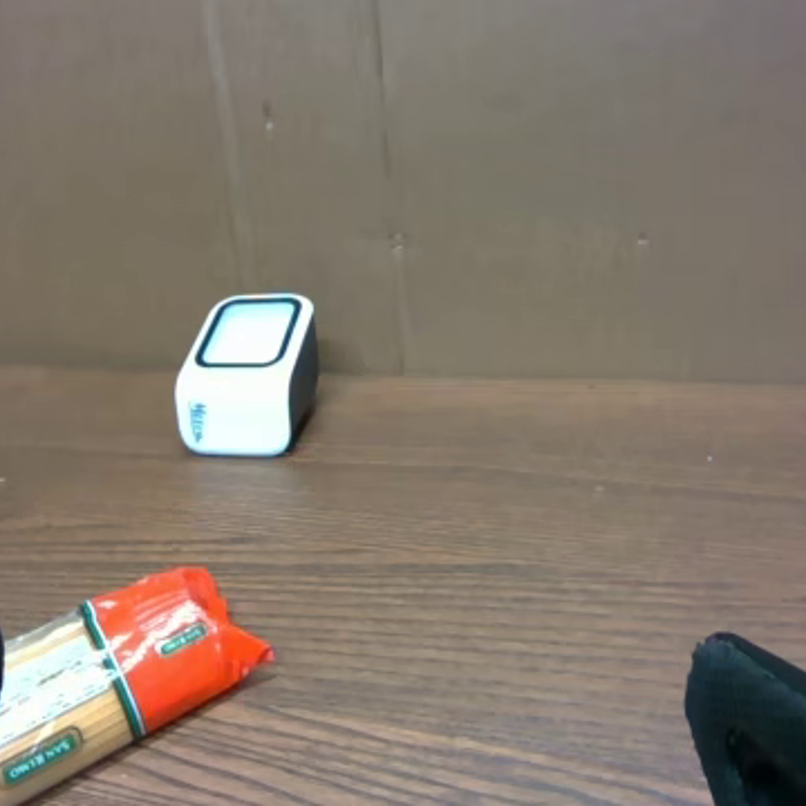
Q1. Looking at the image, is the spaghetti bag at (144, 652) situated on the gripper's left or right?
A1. Left.

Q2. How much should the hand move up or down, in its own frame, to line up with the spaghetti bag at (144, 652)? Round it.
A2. Down: 0.16 m.

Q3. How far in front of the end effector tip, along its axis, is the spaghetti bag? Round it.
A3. 0.17 m.

